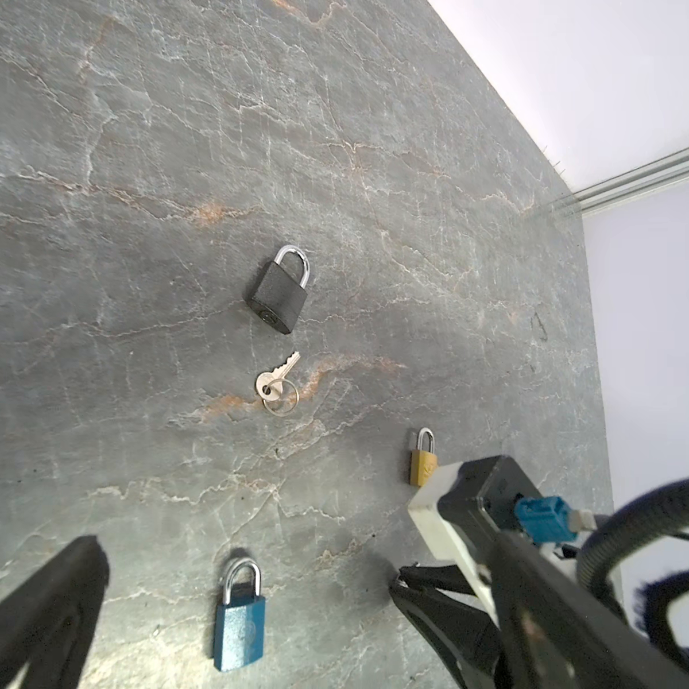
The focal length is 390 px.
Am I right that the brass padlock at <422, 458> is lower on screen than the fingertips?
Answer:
No.
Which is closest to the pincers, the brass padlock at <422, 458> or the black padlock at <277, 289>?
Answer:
The black padlock.
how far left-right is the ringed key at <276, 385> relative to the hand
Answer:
Left: 5 millimeters.
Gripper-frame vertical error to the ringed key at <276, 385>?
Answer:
Down: 37 millimeters.
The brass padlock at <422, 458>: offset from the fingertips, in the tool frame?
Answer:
Right: 103 millimeters / down: 116 millimeters / forward: 158 millimeters.
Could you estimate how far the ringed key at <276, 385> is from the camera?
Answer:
227 millimeters.
